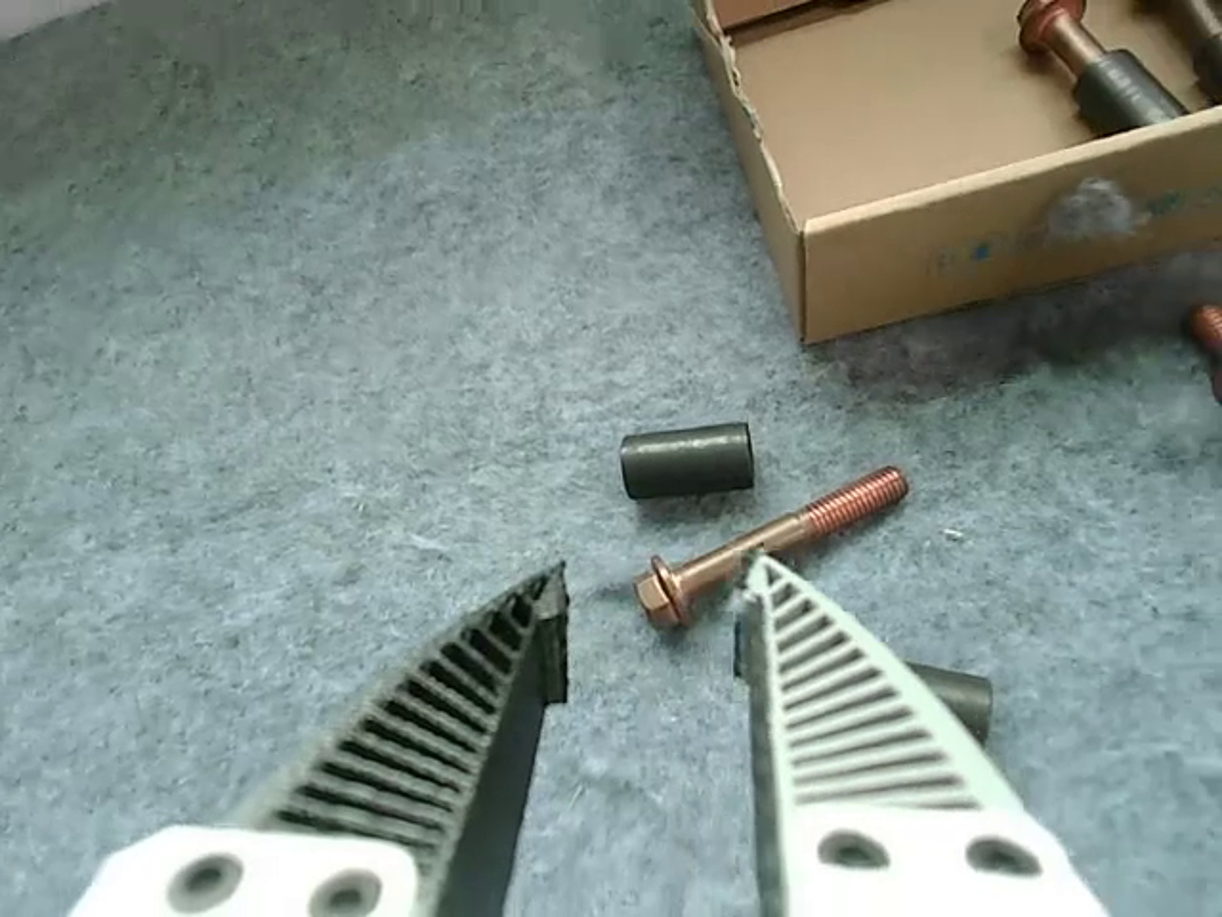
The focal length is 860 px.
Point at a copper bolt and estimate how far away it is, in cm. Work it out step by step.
Position in the image: (669, 591)
Edges: (644, 607), (873, 472)
Size in pixels = sqrt((873 - 644)^2 + (607 - 472)^2) = 266 px
Actual size: about 6.9 cm
Distance = focal length * actual size / size in pixels = 860 * 6.9 / 266 = 22.3 cm
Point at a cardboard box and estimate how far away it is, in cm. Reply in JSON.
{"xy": [919, 157], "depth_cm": 26.7}
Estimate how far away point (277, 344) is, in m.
0.296
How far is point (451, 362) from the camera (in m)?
0.277
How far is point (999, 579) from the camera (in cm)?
21.1
